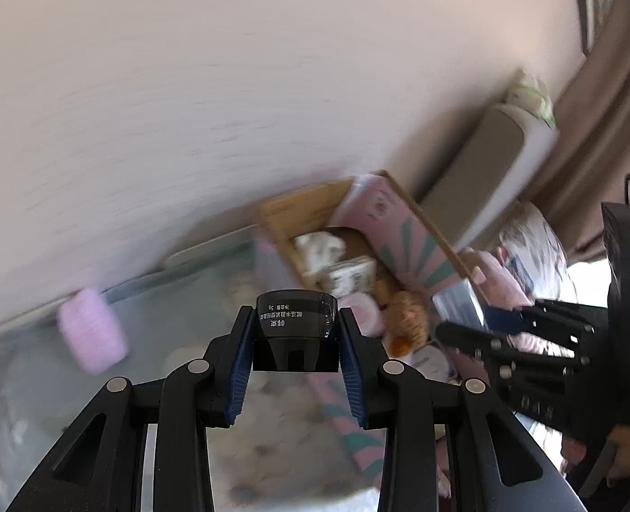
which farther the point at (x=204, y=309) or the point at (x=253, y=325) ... The point at (x=204, y=309)
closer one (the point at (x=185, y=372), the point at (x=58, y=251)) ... The point at (x=185, y=372)
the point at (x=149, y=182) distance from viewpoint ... 191 mm
